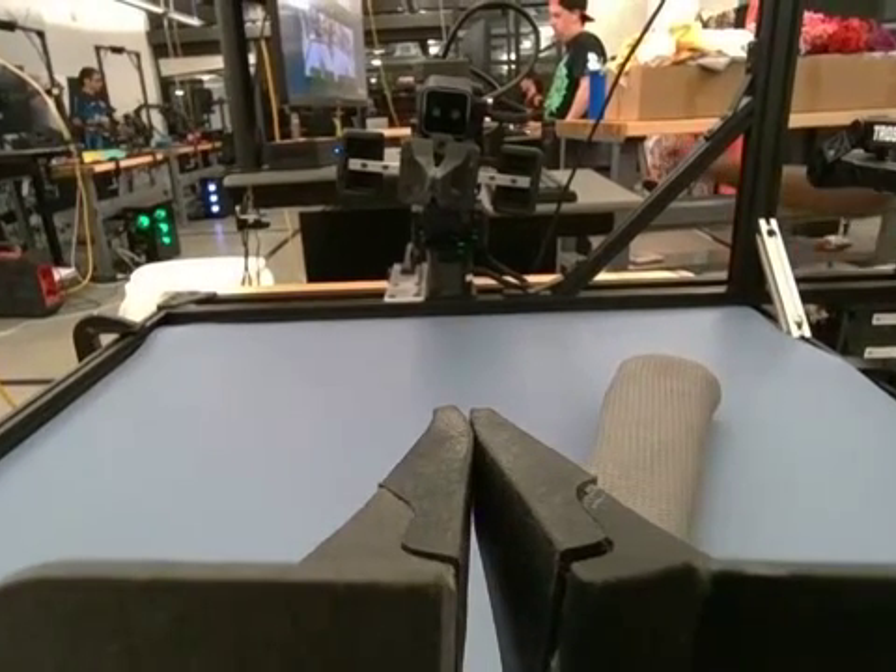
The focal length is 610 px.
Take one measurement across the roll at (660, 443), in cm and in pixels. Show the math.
Actual span ≈ 6.4 cm
Edge pixels: (600, 429), (702, 453)
Apparent span = √((702 − 600)² + (453 − 429)²) = 105 px
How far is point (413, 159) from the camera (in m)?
0.54
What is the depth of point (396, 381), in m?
0.56
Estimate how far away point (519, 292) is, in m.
0.75
